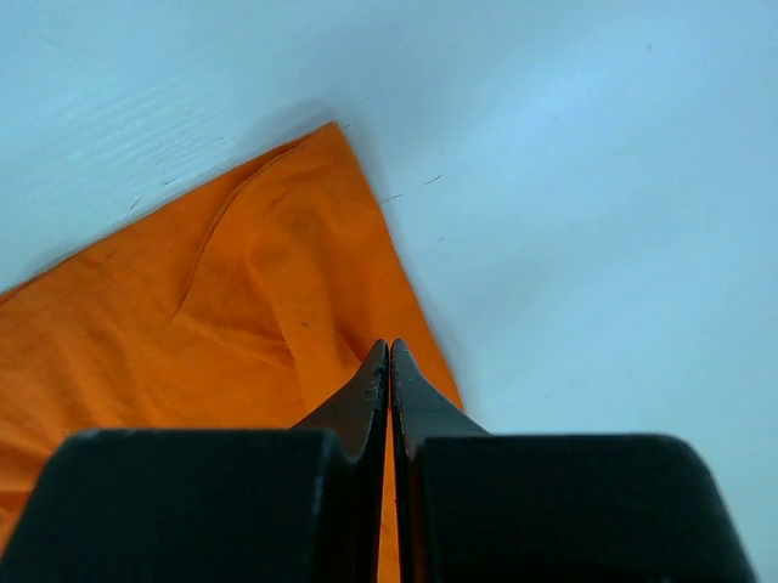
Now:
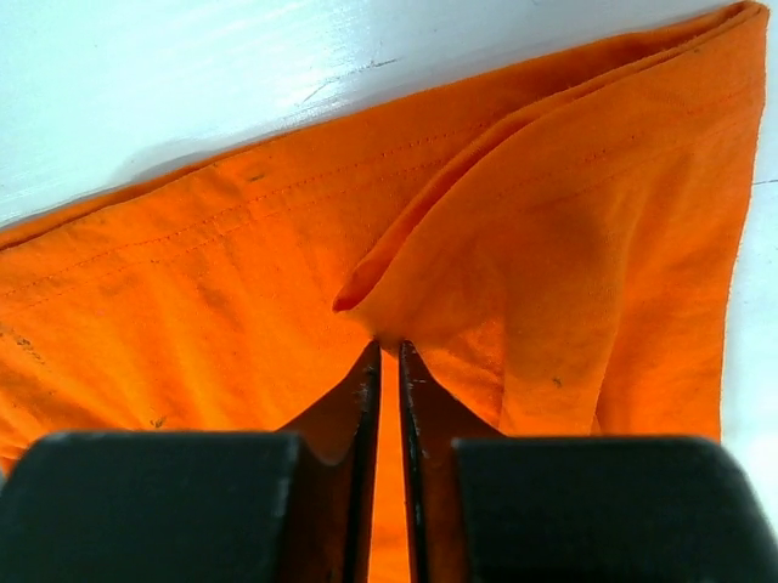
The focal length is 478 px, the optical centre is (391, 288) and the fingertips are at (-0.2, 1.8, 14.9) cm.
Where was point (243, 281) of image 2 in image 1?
[115, 320]
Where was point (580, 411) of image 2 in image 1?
[325, 337]
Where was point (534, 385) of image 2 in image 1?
[292, 330]
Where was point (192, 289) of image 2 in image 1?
[82, 331]
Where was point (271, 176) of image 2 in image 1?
[119, 253]
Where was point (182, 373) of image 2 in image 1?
[84, 396]
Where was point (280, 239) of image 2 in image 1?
[133, 289]
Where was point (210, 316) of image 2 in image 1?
[97, 348]
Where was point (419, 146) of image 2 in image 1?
[197, 219]
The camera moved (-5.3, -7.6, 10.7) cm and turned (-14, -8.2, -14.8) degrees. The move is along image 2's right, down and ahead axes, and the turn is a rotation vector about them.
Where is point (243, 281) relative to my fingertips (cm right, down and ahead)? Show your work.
Same point in image 1: (115, 320)
Lens distortion: small
With the camera's turn undone = (115, 320) rotated by (14, 8.2, 14.8) degrees = (208, 144)
Parallax in y = 144 − 281 = -137 px
Pixels from centre = 144 − 288 = -144 px
Depth = (focal length × move down − pixels from centre × move ahead) ÷ parallax = (478 × (-7.6) − (-144) × 10.7) ÷ (-137) = (-3632.8 − (-1540.8)) ÷ (-137) = -2092 ÷ (-137) = 15.3 cm
Right of the camera = (x − centre x) × depth ÷ focal length = (243 − 391) × 15.3 ÷ 478 = -4.7 cm
Down from the camera = (y − centre y) × depth ÷ focal length = (281 − 288) × 15.3 ÷ 478 = -0.2 cm
Offset = (right, down, depth) − fingertips = (-4.7, -0.2, 15.3) − (-0.2, 1.8, 14.9) = (-4.5, -2.0, 0.4) cm
Between the fingers? no
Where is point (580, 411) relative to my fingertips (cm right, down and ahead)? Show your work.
Same point in image 1: (325, 337)
Lens distortion: small
With the camera's turn undone = (325, 337) rotated by (14, 8.2, 14.8) degrees = (398, 211)
Parallax in y = 211 − 411 = -200 px
Pixels from centre = 211 − 288 = -77 px
Depth = (focal length × move down − pixels from centre × move ahead) ÷ parallax = (478 × (-7.6) − (-77) × 10.7) ÷ (-200) = (-3632.8 − (-823.9)) ÷ (-200) = -2808.9 ÷ (-200) = 14.0 cm
Right of the camera = (x − centre x) × depth ÷ focal length = (580 − 391) × 14.0 ÷ 478 = 5.5 cm
Down from the camera = (y − centre y) × depth ÷ focal length = (411 − 288) × 14.0 ÷ 478 = 3.6 cm
Offset = (right, down, depth) − fingertips = (5.5, 3.6, 14.0) − (-0.2, 1.8, 14.9) = (5.7, 1.8, -0.9) cm
Between the fingers? no
